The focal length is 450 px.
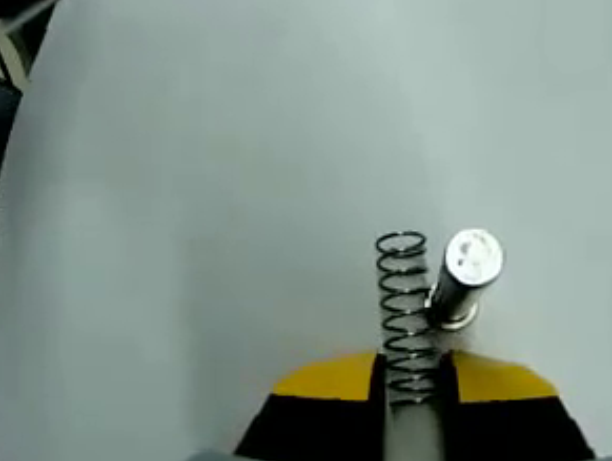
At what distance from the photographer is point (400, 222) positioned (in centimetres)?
14.4

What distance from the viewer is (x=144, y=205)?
167 mm

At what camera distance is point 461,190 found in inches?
5.61

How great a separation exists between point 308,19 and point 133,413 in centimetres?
17.6

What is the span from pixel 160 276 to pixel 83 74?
12.5 centimetres

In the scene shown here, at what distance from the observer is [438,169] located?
5.78 inches

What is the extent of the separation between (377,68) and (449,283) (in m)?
0.11

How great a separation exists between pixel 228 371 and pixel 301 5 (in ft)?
0.52

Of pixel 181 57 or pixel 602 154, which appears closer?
pixel 602 154

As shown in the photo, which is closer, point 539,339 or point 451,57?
point 539,339

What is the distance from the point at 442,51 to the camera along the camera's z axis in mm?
163

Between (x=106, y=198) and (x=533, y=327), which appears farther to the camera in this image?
(x=106, y=198)

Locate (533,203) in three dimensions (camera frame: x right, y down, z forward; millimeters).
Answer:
(76, -7, 135)

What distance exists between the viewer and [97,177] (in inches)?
7.00

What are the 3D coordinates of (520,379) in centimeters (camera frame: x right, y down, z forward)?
(4.5, 3.6, 8.7)

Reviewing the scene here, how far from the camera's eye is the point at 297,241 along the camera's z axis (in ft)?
0.49

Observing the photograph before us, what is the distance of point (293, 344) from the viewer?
13.9 cm
